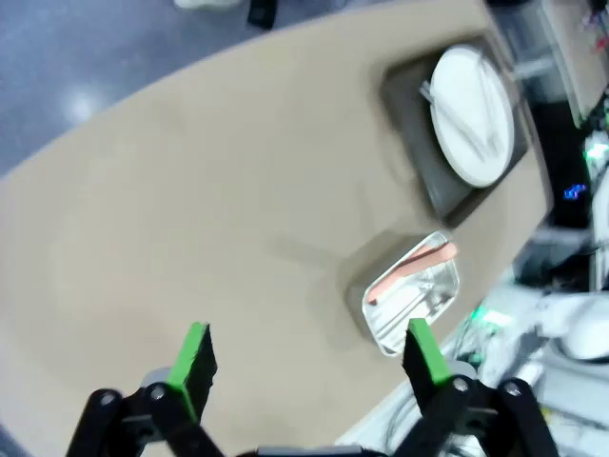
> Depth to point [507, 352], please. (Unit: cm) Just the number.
102.3
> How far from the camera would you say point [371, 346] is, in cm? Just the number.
52.7
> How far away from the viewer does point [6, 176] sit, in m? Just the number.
0.283
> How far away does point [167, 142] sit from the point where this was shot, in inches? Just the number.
14.6
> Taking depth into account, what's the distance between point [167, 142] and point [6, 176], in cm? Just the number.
20.4
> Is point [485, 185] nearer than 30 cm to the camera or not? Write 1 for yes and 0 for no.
0
